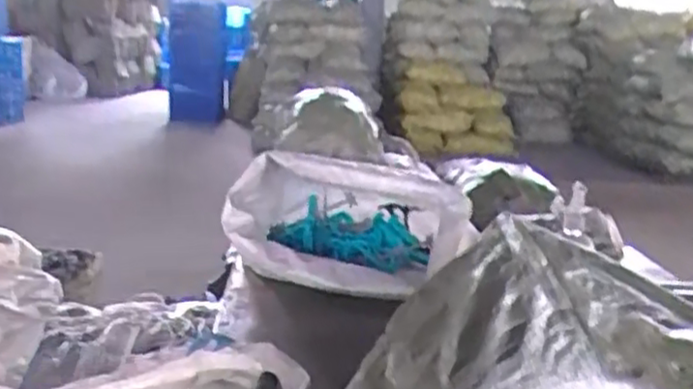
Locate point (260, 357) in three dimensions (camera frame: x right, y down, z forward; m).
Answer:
(-0.097, 0.185, 0.802)

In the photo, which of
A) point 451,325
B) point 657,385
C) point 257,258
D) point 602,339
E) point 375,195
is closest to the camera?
point 657,385

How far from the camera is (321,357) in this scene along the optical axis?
90.9cm

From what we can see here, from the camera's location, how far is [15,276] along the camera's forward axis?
4.234 ft

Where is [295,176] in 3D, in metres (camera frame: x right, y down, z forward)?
(-0.084, -0.029, 1.163)

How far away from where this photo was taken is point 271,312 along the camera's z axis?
111.7 cm

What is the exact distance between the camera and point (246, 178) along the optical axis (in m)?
1.068

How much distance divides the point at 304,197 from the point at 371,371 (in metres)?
0.537

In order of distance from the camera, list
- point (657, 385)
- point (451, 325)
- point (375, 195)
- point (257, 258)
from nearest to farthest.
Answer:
point (657, 385)
point (451, 325)
point (257, 258)
point (375, 195)

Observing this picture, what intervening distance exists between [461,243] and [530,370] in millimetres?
435

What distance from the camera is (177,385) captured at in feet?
2.652

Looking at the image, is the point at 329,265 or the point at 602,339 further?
the point at 329,265

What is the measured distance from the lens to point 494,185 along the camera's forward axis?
281.8 cm

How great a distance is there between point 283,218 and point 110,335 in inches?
15.58

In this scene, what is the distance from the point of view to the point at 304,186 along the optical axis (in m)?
1.220

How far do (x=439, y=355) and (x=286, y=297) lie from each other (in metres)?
0.423

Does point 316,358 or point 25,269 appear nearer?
point 316,358

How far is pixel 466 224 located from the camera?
41.96 inches

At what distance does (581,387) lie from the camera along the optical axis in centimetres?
59.5

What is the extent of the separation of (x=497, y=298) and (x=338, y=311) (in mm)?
358

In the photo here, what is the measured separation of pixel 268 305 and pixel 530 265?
466 mm

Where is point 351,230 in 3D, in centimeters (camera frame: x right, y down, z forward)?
(1.0, 6.6, 128.0)
